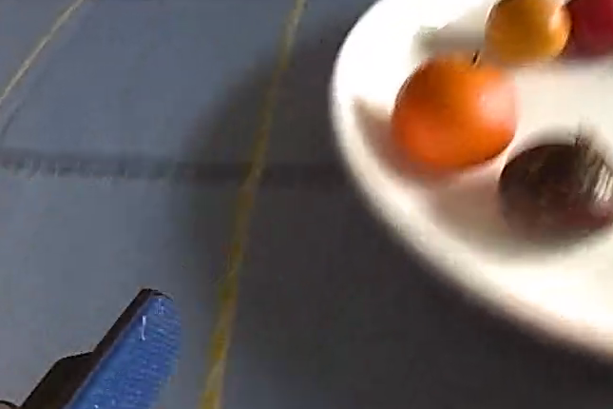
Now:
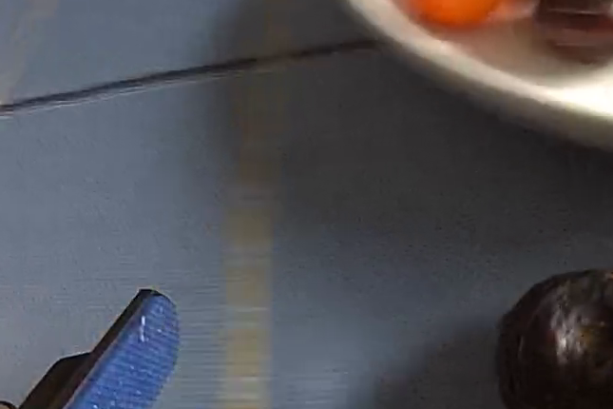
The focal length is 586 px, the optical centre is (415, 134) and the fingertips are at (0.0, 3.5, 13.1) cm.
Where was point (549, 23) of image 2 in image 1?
[516, 195]
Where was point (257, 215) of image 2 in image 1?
[217, 334]
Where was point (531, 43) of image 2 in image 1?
[496, 211]
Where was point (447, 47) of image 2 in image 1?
[410, 201]
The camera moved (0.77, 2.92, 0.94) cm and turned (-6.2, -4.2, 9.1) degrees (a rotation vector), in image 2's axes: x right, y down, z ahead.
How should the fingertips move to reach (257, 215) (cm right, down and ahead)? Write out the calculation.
Same point in image 1: (217, 334)
Lens distortion: too large to triangulate
Estimated depth: about 17.2 cm
Right of the camera: about -4.8 cm
Down from the camera: about 2.5 cm
From the fingertips = (right, down, depth) - fingertips = (-4.8, 2.5, 17.2) - (0.0, 3.5, 13.1) = (-4.8, -1.0, 4.1) cm
If I closed now, would that point be between the fingertips? no
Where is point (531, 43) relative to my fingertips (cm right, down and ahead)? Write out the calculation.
Same point in image 1: (496, 211)
Lens distortion: small
Without the rotation = (496, 211) rotated by (6.2, 4.2, -9.1) degrees = (546, 131)
Disparity in y = 131 - 43 = 88 px
Pixels from centre = 131 - 134 = -3 px
Depth = (focal length * move down - pixels from centre * move ahead) / disparity = (586 * 2.92 - (-3) * 0.94) / 88 = (1711.12 - (-2.82)) / 88 = 1713.94 / 88 = 19.5 cm
Right of the camera = (x - centre x) * depth / focal length = (531 - 415) * 19.5 / 586 = 3.9 cm
Down from the camera = (y - centre y) * depth / focal length = (43 - 134) * 19.5 / 586 = -3.0 cm
From the fingertips = (right, down, depth) - fingertips = (3.9, -3.0, 19.5) - (0.0, 3.5, 13.1) = (3.9, -6.5, 6.4) cm
If I closed now, would that point be between the fingertips? no
